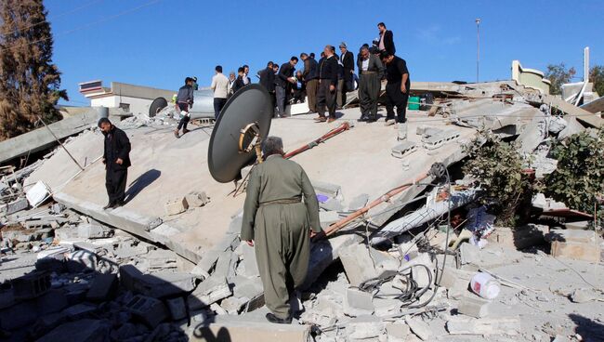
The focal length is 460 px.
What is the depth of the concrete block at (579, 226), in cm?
618.6
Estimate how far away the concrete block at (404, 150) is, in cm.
662.1
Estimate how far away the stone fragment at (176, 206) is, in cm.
691.4
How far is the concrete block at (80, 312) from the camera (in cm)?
405.9
